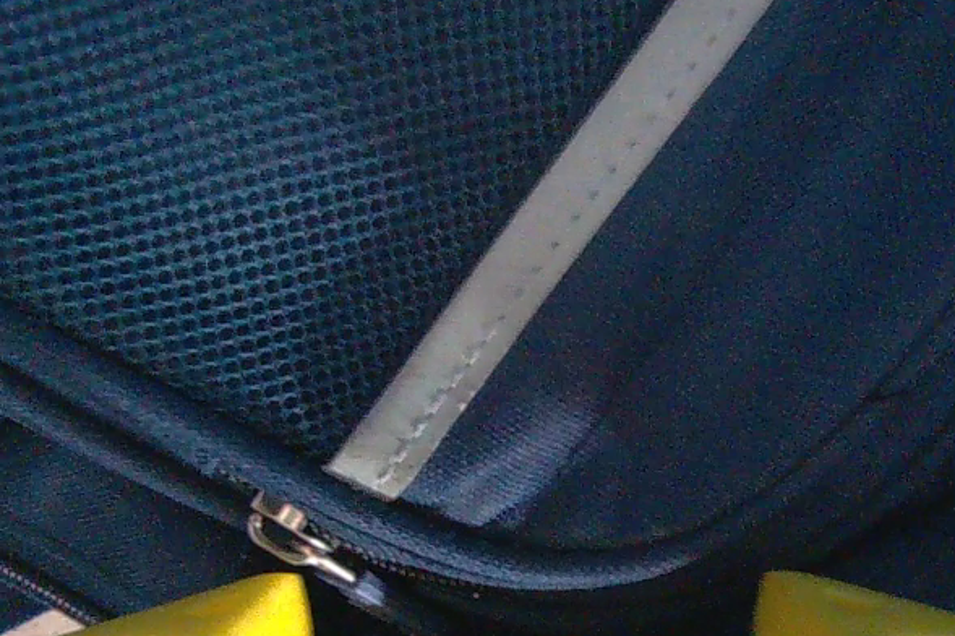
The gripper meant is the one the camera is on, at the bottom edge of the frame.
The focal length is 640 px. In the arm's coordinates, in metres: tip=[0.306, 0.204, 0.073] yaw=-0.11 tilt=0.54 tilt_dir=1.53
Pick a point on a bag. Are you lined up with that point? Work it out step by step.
Bag: at (466, 429)
Spot straight below the gripper: (532, 593)
Error right in the image ~ -0.010 m
Error up in the image ~ 0.026 m
Image right, in the arm's axes = (cos(yaw), sin(yaw)) = (cos(-0.11), sin(-0.11)) = (0.994, -0.110)
Image up, in the arm's axes = (-sin(yaw), cos(yaw)) = (0.110, 0.994)
Move = error right * image right + error up * image up = -0.010 * (0.994, -0.110) + 0.026 * (0.110, 0.994) = (-0.007, 0.027) m
New position = tip + move = (0.306, 0.204) + (-0.007, 0.027) = (0.299, 0.231) m
Length of the move = sqrt((-0.007)**2 + 0.027**2) = 0.028 m
Lined up (within 0.02 m)? 0.028 >= 0.02, so no
